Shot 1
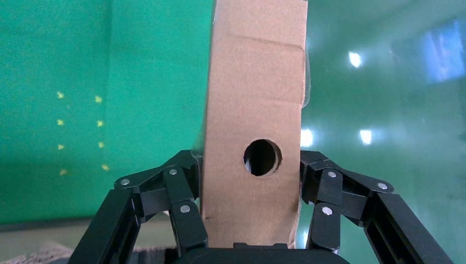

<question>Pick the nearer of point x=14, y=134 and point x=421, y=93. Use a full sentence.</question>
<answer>Between point x=14, y=134 and point x=421, y=93, the one closer to the camera is point x=14, y=134.</answer>
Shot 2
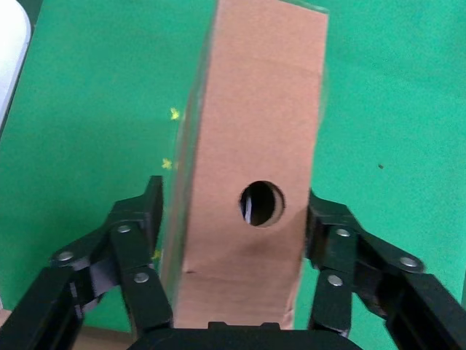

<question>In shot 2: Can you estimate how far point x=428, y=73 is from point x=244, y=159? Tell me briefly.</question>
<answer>Between point x=244, y=159 and point x=428, y=73, the distance is 39.6 centimeters.</answer>
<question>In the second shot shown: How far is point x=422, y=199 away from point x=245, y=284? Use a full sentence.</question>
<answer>The actual distance between point x=422, y=199 and point x=245, y=284 is close to 36.0 centimeters.</answer>
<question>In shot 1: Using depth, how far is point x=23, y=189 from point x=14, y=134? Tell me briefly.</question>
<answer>The straight-line distance between point x=23, y=189 and point x=14, y=134 is 10.5 centimeters.</answer>
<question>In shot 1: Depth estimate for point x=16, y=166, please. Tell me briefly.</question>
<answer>The camera depth at point x=16, y=166 is 44.5 centimeters.</answer>
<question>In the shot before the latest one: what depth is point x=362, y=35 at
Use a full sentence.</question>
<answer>Relative to the camera, point x=362, y=35 sits at a depth of 86.8 centimeters.</answer>
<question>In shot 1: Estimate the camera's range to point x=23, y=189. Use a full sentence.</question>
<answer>From where the picture was taken, point x=23, y=189 is about 44.6 centimeters away.</answer>
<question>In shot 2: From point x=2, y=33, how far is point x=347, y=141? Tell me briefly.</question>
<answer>As the crow flies, point x=2, y=33 to point x=347, y=141 is 41.9 centimeters.</answer>
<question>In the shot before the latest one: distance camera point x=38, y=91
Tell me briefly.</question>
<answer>The image puts point x=38, y=91 at a depth of 47.3 centimeters.</answer>
